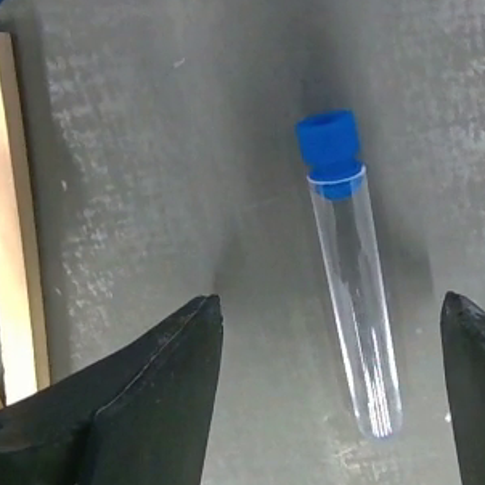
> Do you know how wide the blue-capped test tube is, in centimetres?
1.3 cm
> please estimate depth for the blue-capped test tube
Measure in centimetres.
13.3 cm
